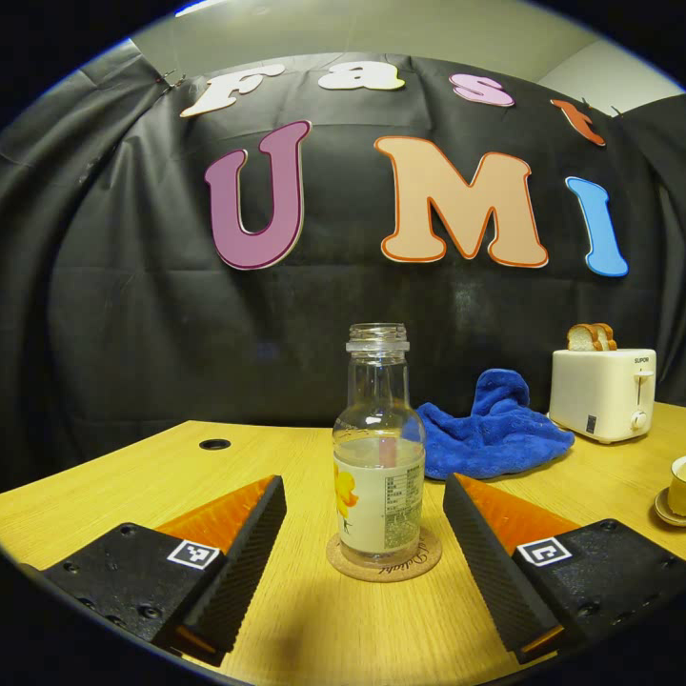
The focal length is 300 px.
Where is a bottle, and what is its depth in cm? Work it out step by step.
Position in the image: (378, 436)
Edges: (333, 444), (424, 444)
Apparent size = 424 - 333 = 91 px
Physical size ~ 5.1 cm
Depth = focal length * physical size / apparent size = 300 * 5.1 / 91 = 16.8 cm
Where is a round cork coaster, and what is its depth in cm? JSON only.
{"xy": [421, 563], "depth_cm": 15.7}
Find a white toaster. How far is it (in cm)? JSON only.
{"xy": [603, 379], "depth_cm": 34.4}
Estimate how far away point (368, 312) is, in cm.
50.9
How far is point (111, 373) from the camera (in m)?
0.496
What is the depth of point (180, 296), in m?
0.510
